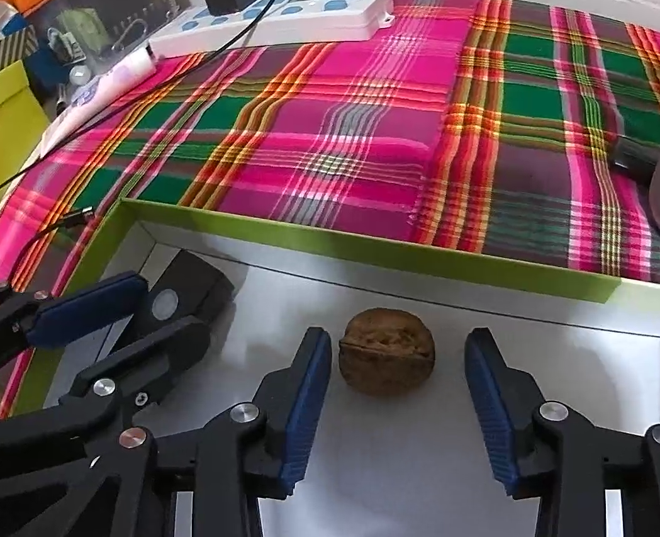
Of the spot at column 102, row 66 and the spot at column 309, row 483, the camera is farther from the spot at column 102, row 66.
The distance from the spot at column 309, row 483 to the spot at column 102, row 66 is 51.2 cm.
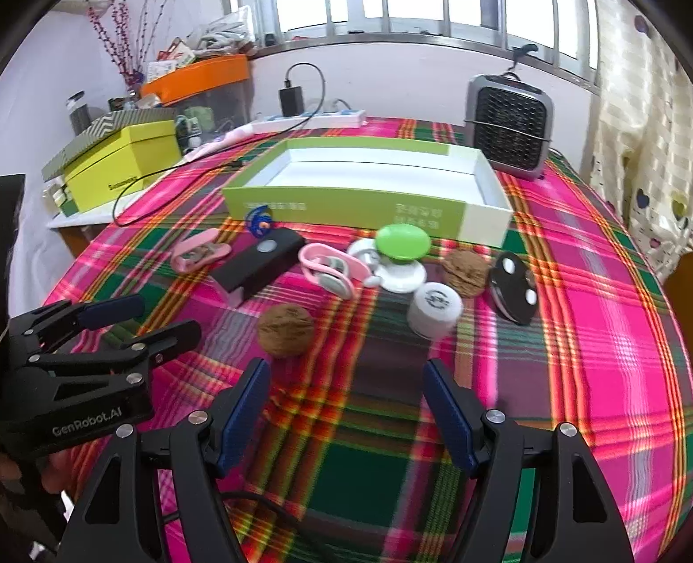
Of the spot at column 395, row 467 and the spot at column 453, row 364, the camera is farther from the spot at column 453, row 364.
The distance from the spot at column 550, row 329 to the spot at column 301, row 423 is 15.6 cm.
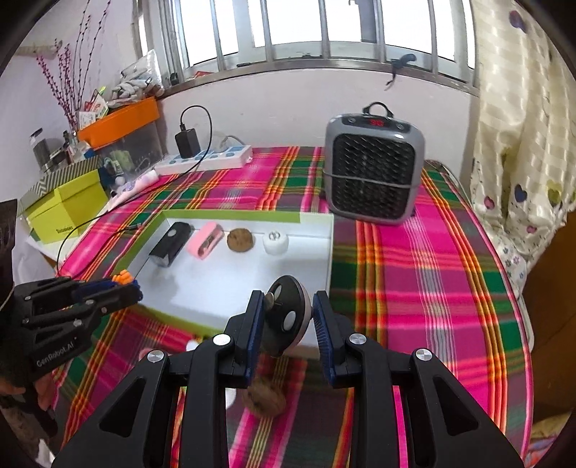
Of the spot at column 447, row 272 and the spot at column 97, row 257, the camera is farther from the spot at column 97, row 257.
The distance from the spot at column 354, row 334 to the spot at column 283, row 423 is 10.9 cm.
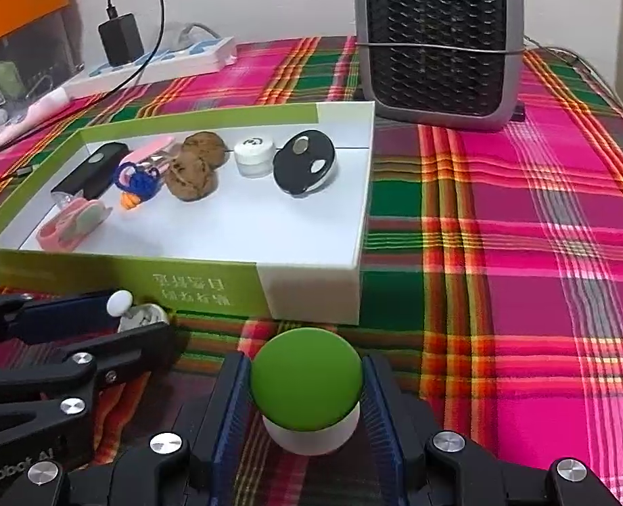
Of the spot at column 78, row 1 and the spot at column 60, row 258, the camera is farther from the spot at column 78, row 1.
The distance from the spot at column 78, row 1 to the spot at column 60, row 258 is 64.7 cm.
